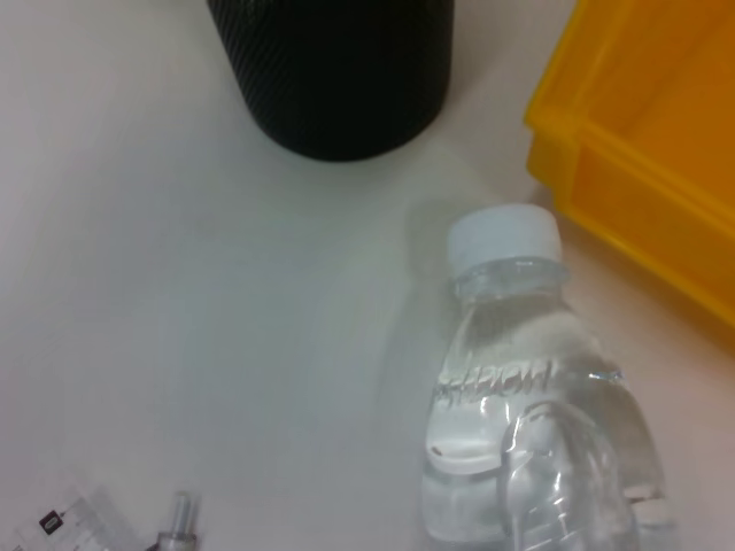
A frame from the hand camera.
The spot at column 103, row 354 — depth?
Close to 22.7 cm.
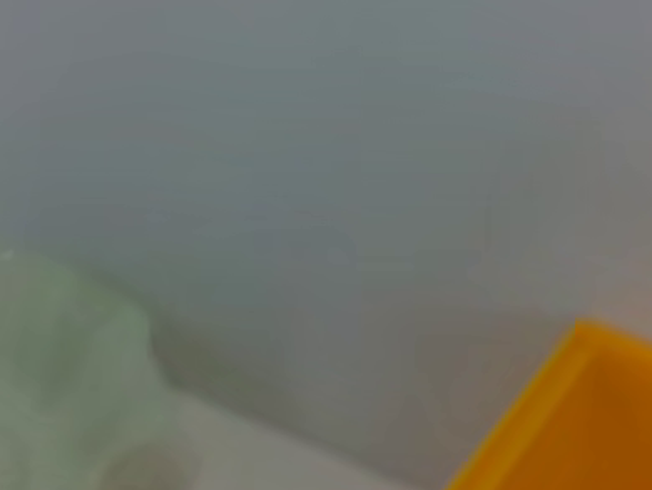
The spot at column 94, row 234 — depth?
Close to 47.8 cm.
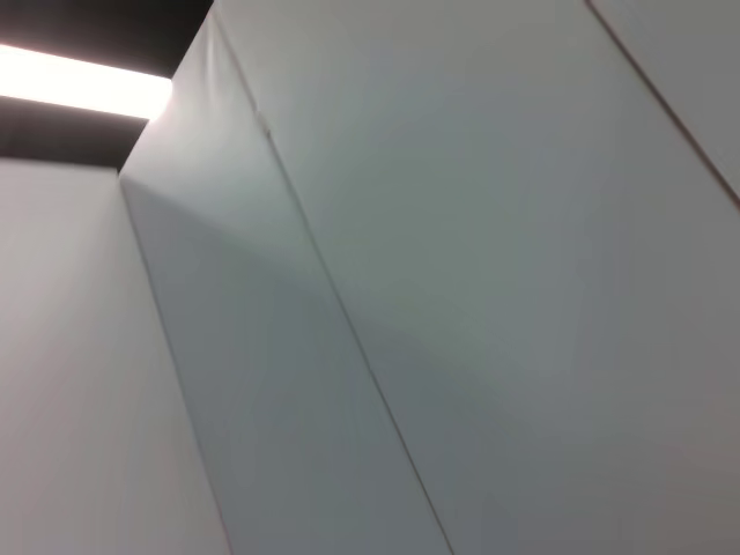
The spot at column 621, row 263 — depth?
Close to 55.7 cm.
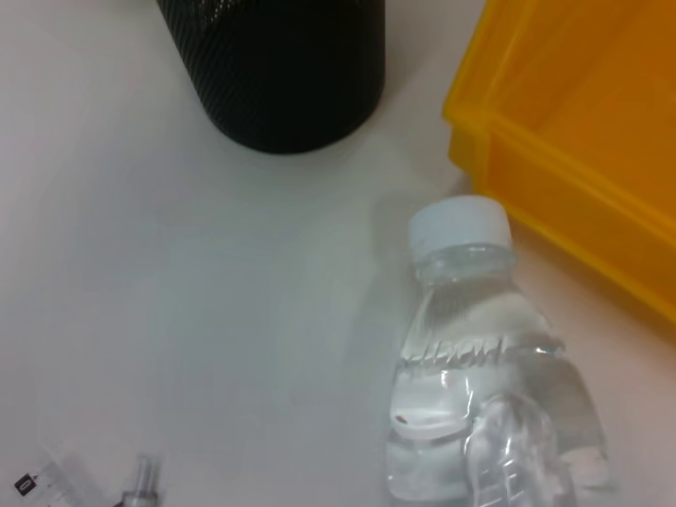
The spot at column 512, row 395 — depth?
Close to 17.8 cm.
